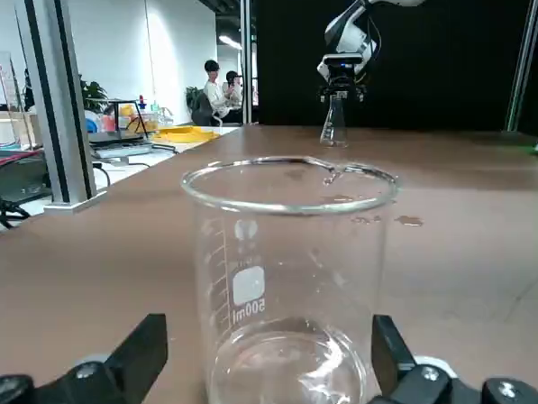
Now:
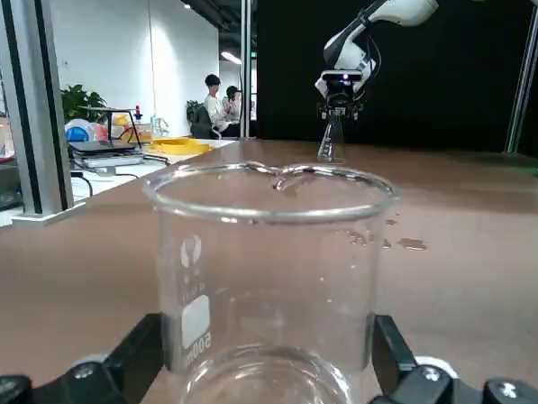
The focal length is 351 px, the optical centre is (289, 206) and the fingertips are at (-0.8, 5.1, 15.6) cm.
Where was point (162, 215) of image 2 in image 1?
[196, 209]
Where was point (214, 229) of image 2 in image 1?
[241, 221]
